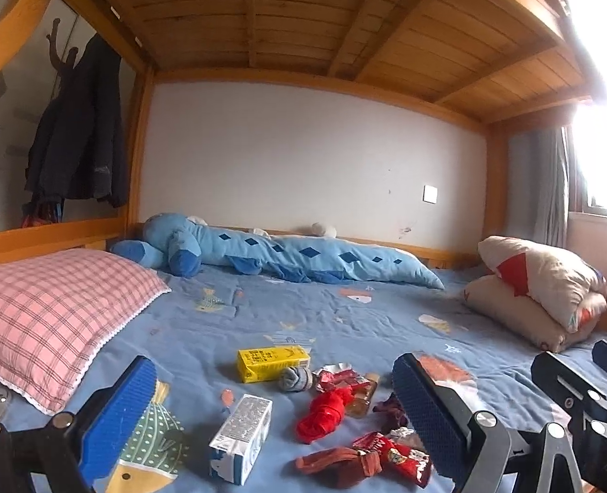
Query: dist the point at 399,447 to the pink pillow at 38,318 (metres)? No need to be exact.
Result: Around 0.55 metres.
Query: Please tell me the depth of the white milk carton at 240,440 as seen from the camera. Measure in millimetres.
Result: 243 millimetres, roughly.
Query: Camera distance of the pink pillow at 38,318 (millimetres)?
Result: Looks like 306 millimetres.
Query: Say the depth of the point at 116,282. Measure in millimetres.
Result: 607 millimetres, roughly.
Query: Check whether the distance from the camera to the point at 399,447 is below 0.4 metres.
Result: Yes
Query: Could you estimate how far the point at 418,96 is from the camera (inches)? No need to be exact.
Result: Its depth is about 56 inches.
